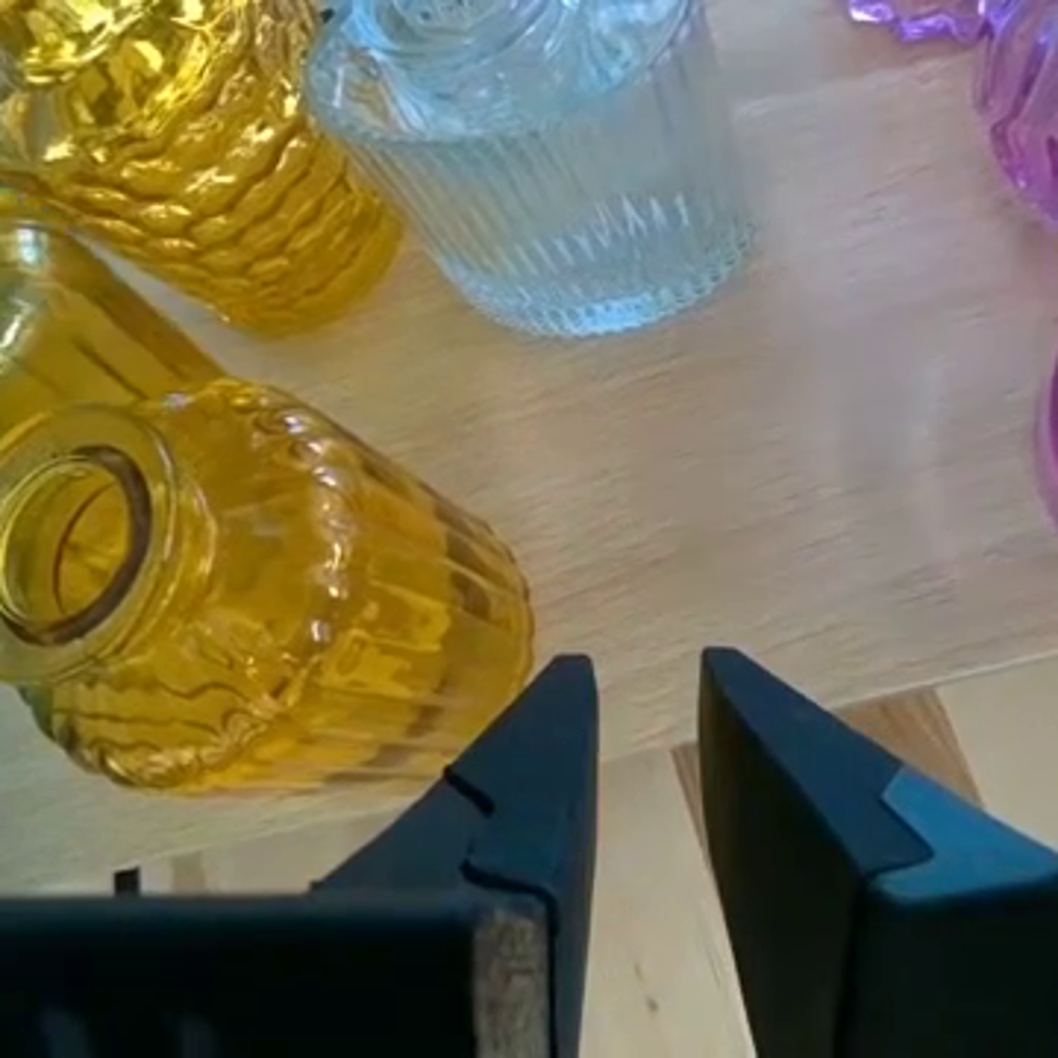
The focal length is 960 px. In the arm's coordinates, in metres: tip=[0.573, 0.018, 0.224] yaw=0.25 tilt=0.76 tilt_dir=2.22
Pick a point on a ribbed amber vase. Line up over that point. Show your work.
Ribbed amber vase: pixel (230, 601)
Going straight down, the gripper lands at: (749, 755)
Error right in the image ≈ -0.050 m
Error up in the image ≈ 0.012 m
Image right, in the arm's axes = (cos(yaw), sin(yaw)) = (cos(0.25), sin(0.25)) = (0.969, 0.247)
Image up, in the arm's axes = (-sin(yaw), cos(yaw)) = (-0.247, 0.969)
Move = error right · image right + error up · image up = -0.050 · (0.969, 0.247) + 0.012 · (-0.247, 0.969) = (-0.051, -0.001) m
Target = tip + move = (0.573, 0.018) + (-0.051, -0.001) = (0.522, 0.017) m
Distance to move = √((-0.051)² + (-0.001)²) = 0.051 m
Lined up already (within 0.02 m)? 0.051 ≥ 0.02, so no
